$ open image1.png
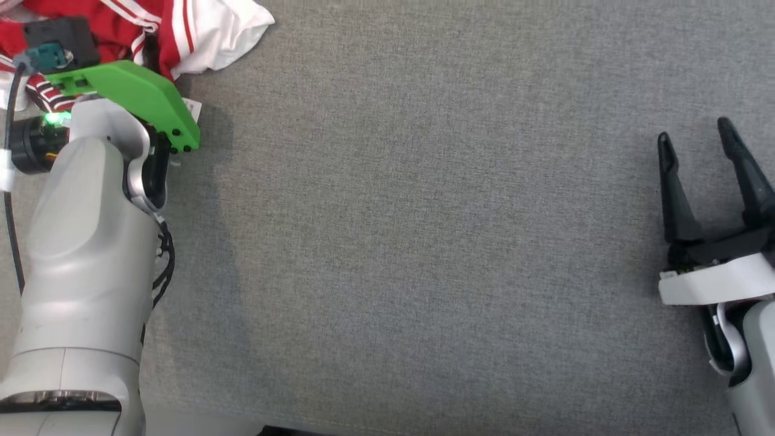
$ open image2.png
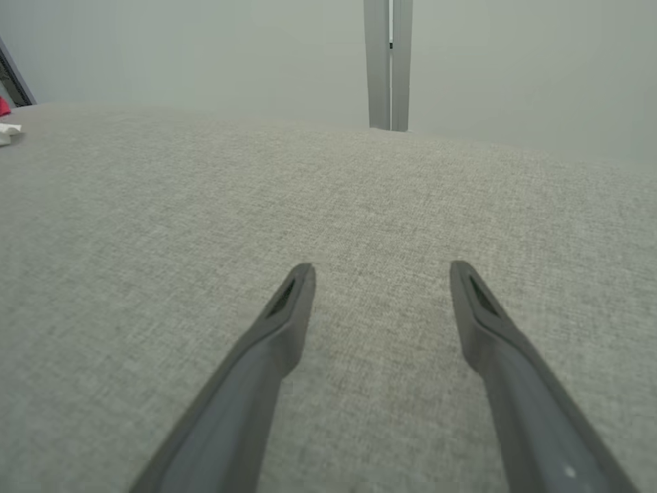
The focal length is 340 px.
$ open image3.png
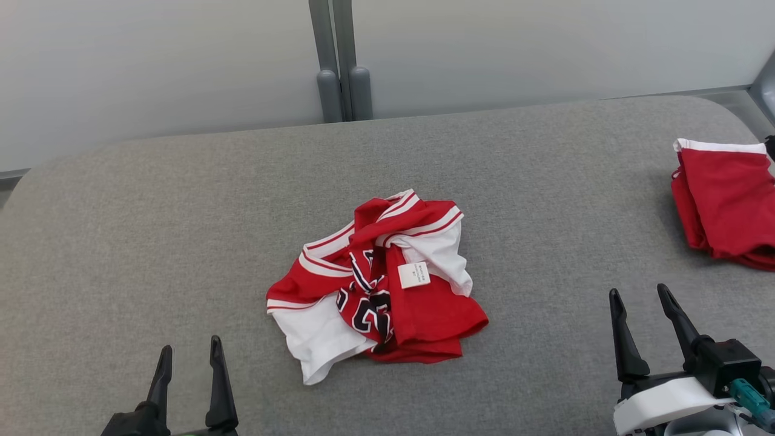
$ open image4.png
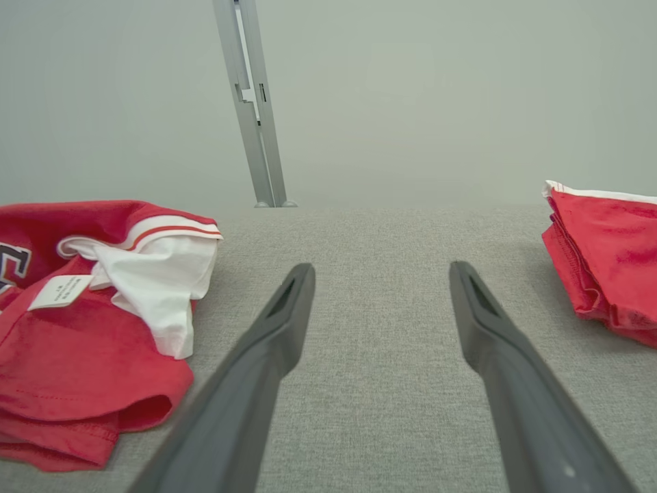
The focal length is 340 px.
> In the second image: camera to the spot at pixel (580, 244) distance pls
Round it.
0.13 m.
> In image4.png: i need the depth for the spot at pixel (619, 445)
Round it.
0.17 m.
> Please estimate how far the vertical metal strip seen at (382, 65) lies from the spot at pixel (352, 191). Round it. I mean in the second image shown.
0.47 m.
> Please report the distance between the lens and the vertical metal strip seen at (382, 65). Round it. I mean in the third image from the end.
0.55 m.
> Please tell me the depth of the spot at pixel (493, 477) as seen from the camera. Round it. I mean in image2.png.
0.07 m.
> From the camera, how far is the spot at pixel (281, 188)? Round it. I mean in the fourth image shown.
0.84 m.
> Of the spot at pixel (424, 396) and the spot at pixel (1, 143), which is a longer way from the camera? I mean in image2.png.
The spot at pixel (1, 143).
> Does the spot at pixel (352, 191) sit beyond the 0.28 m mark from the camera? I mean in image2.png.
No.
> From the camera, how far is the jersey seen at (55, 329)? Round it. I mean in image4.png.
0.22 m.
